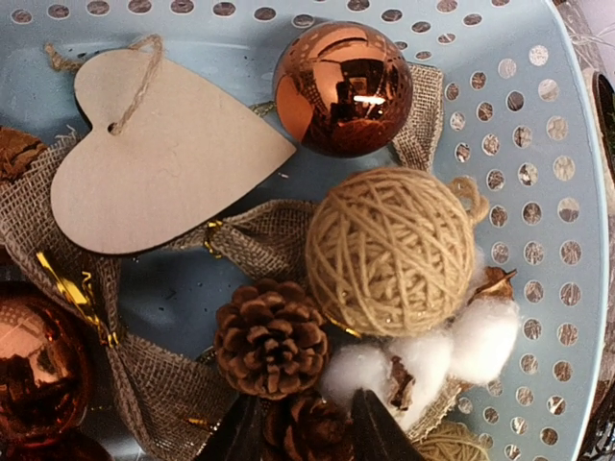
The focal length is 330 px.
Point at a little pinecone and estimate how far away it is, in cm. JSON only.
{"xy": [306, 427], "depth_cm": 7.7}
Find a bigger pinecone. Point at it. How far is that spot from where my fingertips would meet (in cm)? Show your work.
Where the fingertips would meet: pixel (307, 406), depth: about 9.2 cm
Bigger pinecone: pixel (272, 345), depth: about 8.3 cm
Ahead = object depth - fingertip depth = 8.3 - 9.2 = -0.9 cm
Right of the fingertips: about -0.9 cm
Down from the fingertips: about -2.4 cm
Total distance = sqrt(ahead^2 + right^2 + down^2) = sqrt((-0.9)^2 + (-0.9)^2 + (-2.4)^2) = 2.7 cm
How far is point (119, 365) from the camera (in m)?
0.077
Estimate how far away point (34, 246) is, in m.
0.064
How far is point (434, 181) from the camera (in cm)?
8.8
